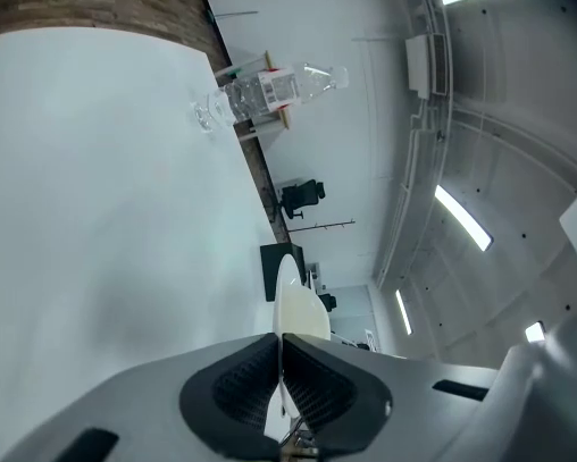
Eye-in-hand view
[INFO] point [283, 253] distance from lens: 38.1 centimetres
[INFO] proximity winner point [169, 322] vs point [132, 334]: point [132, 334]
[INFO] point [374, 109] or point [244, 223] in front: point [244, 223]
